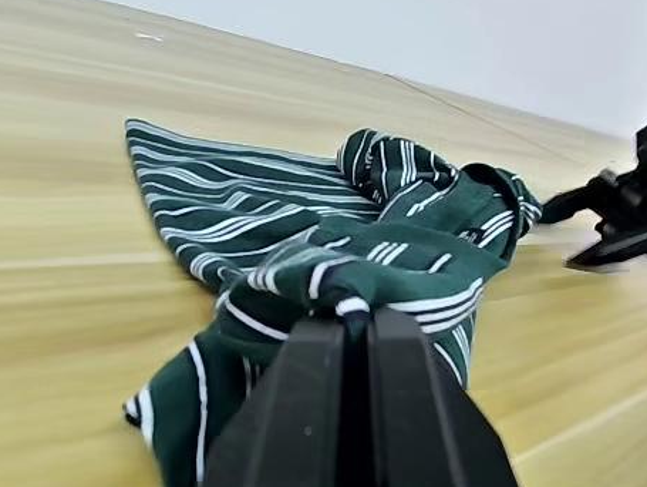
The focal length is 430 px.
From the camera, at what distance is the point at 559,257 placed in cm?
35.0

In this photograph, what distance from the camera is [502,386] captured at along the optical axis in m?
0.192

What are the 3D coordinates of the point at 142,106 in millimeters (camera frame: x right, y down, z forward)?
(-145, -109, 364)

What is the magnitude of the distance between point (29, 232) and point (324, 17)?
70.4cm

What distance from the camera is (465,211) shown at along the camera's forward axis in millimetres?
253

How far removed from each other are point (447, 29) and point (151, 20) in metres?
0.548

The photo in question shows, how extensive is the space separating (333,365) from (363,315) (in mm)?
19

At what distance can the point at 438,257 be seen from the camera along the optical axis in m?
0.193

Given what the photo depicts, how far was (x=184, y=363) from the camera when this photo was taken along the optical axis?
0.123m

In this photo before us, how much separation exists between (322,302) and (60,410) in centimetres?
8.8

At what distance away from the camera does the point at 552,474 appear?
0.156 meters

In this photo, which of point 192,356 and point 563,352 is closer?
point 192,356

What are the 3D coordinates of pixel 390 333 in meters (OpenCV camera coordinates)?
(0.012, 0.016, 0.076)

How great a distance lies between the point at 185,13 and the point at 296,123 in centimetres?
36.6

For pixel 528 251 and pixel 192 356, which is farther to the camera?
pixel 528 251

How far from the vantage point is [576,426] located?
0.185 m

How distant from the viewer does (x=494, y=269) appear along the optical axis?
8.53 inches

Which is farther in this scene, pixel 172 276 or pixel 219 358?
pixel 172 276

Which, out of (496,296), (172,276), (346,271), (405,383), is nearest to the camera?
(405,383)

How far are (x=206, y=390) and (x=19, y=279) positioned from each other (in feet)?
0.320

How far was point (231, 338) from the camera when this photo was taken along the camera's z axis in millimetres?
121

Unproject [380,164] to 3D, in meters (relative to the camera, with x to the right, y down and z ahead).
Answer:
(0.039, -0.053, 0.306)

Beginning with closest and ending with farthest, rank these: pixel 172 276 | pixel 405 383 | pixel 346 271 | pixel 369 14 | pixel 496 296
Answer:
1. pixel 405 383
2. pixel 346 271
3. pixel 172 276
4. pixel 496 296
5. pixel 369 14
